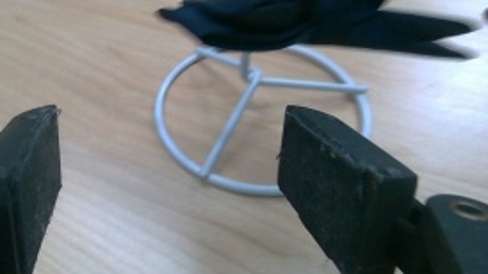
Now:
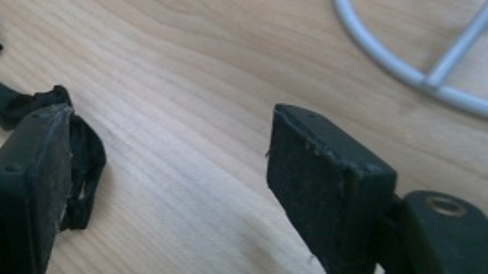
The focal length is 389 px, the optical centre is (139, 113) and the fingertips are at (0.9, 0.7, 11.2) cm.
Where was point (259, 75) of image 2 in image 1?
[103, 179]
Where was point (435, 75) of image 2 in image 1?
[205, 166]
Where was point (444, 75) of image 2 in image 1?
[211, 166]
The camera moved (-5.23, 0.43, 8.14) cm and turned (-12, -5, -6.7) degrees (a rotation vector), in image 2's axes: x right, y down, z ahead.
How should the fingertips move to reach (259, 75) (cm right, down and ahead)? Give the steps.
Match in image 1: (103, 179)
Lens distortion: small
With the camera's turn undone = (103, 179) rotated by (12, 5, 6.7) degrees = (135, 94)
Disparity in x = 135 - 259 = -124 px
Pixels from centre = 135 - 139 = -4 px
Depth = (focal length · move right - pixels from centre · move ahead) / disparity = (389 · (-5.23) - (-4) · 8.14) / (-124) = (-2034.47 - (-32.56)) / (-124) = -2001.91 / (-124) = 16.1 cm
Right of the camera = (x - centre x) · depth / focal length = (259 - 139) · 16.1 / 389 = 5.0 cm
Down from the camera = (y - centre y) · depth / focal length = (75 - 113) · 16.1 / 389 = -1.6 cm
Offset = (right, down, depth) - fingertips = (5.0, -1.6, 16.1) - (0.9, 0.7, 11.2) = (4.1, -2.3, 4.9) cm
Would closing now pinch that exact spot? no
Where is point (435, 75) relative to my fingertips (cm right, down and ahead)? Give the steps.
Match in image 1: (205, 166)
Lens distortion: small
With the camera's turn undone = (205, 166) rotated by (12, 5, 6.7) degrees = (238, 94)
Disparity in x = 238 - 435 = -197 px
Pixels from centre = 238 - 139 = 99 px
Depth = (focal length · move right - pixels from centre · move ahead) / disparity = (389 · (-5.23) - 99 · 8.14) / (-197) = (-2034.47 - 805.86) / (-197) = -2840.33 / (-197) = 14.4 cm
Right of the camera = (x - centre x) · depth / focal length = (435 - 139) · 14.4 / 389 = 11.0 cm
Down from the camera = (y - centre y) · depth / focal length = (75 - 113) · 14.4 / 389 = -1.4 cm
Offset = (right, down, depth) - fingertips = (11.0, -1.4, 14.4) - (0.9, 0.7, 11.2) = (10.1, -2.1, 3.2) cm
Would closing now pinch that exact spot? no
